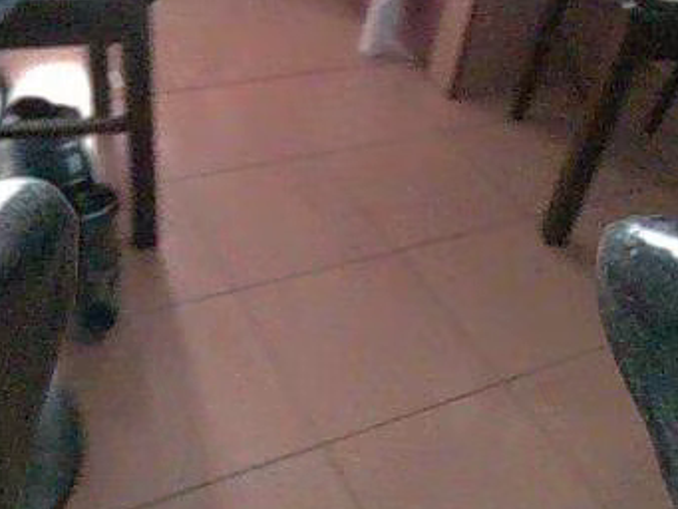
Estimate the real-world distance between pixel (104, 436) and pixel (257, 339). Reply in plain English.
The estimated distance from pixel (257, 339) to pixel (104, 436) is 0.234 m.

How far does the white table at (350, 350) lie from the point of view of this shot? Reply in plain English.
I don't see any white table in this image.

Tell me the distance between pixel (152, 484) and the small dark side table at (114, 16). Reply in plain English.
The estimated distance from the small dark side table at (114, 16) to pixel (152, 484) is 0.528 m.

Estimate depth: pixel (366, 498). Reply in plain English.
The distance between the camera and pixel (366, 498) comes out to 0.929 m.

